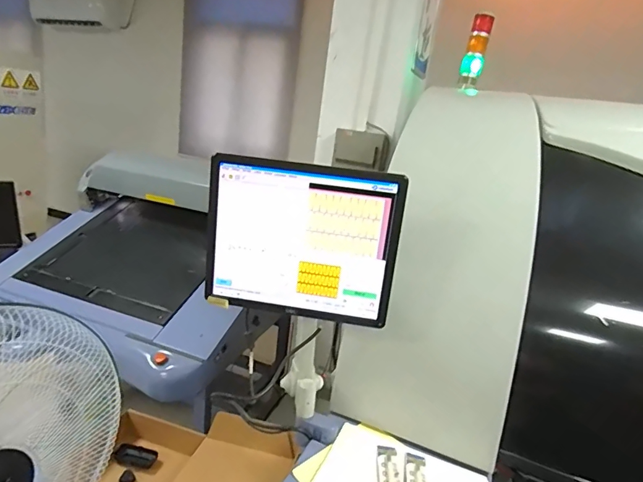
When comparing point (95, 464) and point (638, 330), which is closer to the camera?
point (95, 464)

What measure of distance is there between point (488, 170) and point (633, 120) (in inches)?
16.03

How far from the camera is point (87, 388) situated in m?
0.773

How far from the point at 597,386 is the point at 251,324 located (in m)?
1.239

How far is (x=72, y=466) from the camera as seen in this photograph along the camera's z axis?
2.517 ft

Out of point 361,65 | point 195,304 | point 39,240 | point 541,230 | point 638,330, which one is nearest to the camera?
point 541,230

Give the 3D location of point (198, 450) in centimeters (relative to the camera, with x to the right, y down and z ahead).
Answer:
(-33.2, 56.5, 115.3)

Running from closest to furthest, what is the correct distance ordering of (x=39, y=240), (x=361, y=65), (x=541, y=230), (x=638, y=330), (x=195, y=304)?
(x=541, y=230) → (x=638, y=330) → (x=195, y=304) → (x=361, y=65) → (x=39, y=240)

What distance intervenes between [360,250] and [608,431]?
37.59 inches

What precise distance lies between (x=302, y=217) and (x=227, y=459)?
2.353 ft

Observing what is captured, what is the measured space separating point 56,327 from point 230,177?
15.69 inches

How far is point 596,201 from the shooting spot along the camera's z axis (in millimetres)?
990

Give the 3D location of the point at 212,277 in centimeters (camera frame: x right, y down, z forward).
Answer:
(-22.7, 7.6, 88.9)

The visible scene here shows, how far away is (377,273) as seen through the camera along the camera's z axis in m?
0.852

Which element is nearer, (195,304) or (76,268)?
(195,304)

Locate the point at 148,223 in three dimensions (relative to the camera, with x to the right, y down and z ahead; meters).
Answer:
(-0.872, -0.088, 2.139)

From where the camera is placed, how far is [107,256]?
205.3 centimetres

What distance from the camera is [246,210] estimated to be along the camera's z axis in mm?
856

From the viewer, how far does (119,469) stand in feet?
3.799

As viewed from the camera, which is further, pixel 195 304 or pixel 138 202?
pixel 138 202

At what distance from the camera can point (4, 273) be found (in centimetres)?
186.5

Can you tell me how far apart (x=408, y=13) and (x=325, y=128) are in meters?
0.548

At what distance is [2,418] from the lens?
2.228 ft
